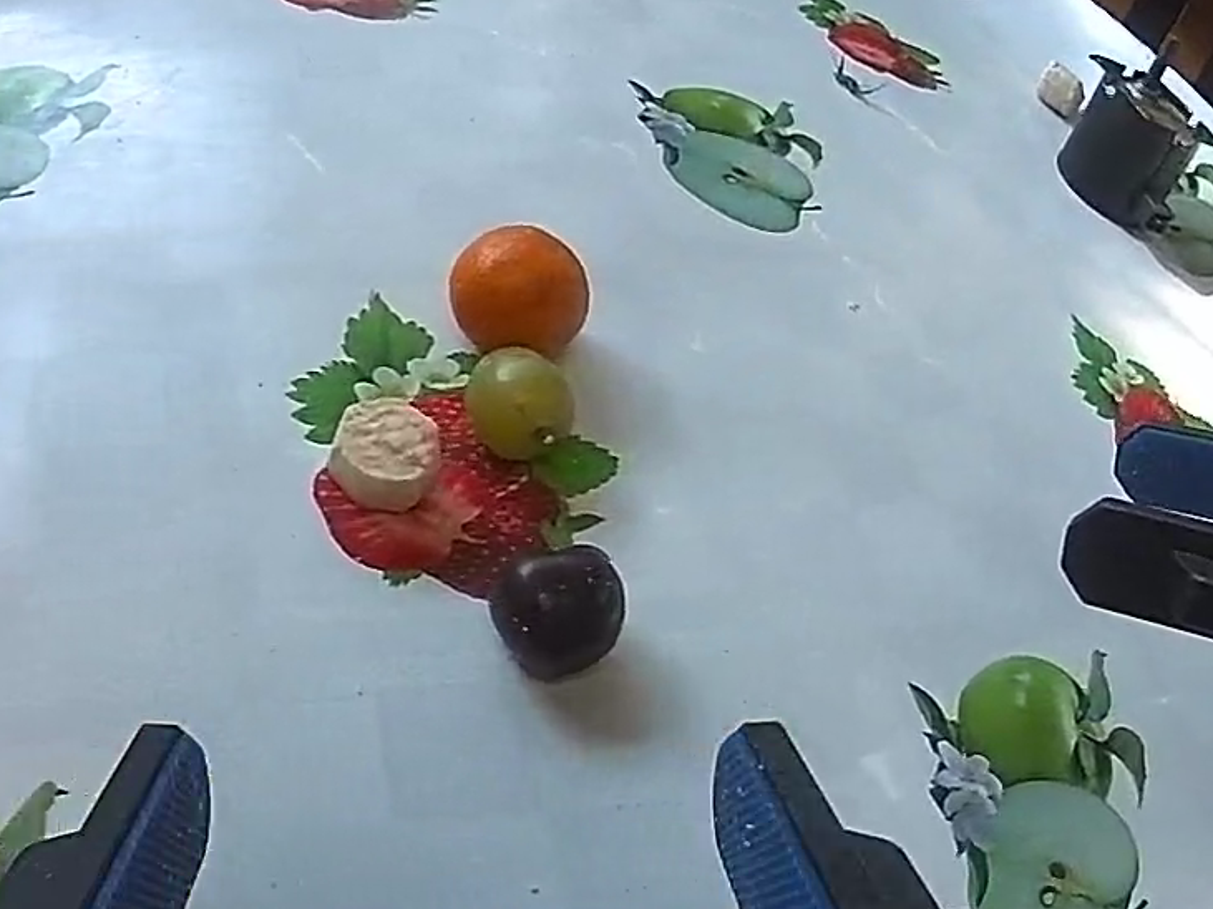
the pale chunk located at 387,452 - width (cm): 2.4
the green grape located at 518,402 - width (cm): 2.6
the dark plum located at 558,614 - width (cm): 2.8
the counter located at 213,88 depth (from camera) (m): 0.330
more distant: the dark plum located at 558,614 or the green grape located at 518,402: green grape
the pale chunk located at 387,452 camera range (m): 0.225
